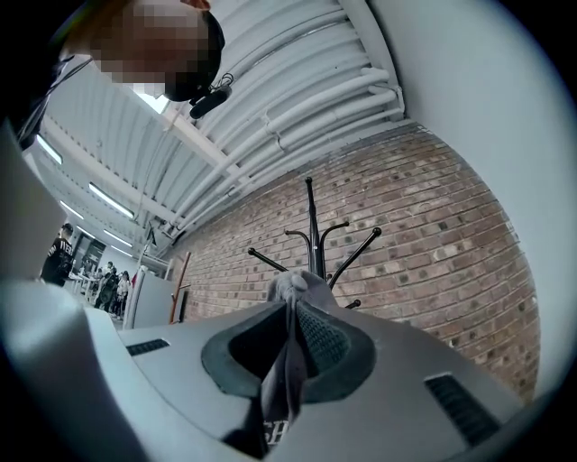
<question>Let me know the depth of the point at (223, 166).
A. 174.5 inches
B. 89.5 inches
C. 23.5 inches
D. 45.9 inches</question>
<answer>D</answer>
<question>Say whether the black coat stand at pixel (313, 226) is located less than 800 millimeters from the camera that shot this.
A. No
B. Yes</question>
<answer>B</answer>
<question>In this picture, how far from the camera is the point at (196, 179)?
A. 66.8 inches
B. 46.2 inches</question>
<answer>A</answer>
